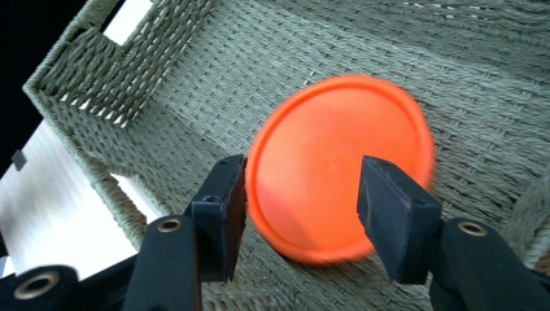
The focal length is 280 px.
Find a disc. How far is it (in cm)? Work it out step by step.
Pixel: (340, 166)
Edge pixels: (270, 241), (404, 91)
Size in the image = √((404 - 270)² + (241 - 91)²) = 201 px
Physical size ≈ 14.9 cm
Depth = focal length × physical size / size in the image = 280 × 14.9 / 201 = 20.8 cm
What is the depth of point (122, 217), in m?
0.162
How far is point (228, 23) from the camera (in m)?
0.347
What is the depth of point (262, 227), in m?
0.220
